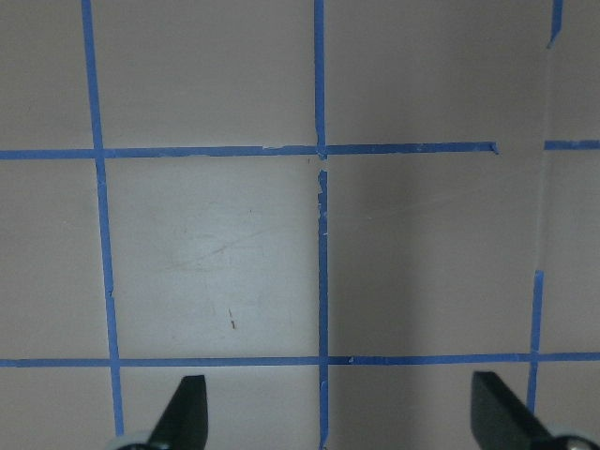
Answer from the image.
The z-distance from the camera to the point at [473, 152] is 46.1 cm.
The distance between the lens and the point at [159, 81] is 45.3 cm.
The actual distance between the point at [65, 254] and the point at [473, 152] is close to 45.8 cm.
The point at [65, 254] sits 48.1 cm from the camera.
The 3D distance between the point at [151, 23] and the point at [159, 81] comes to 5.7 cm.
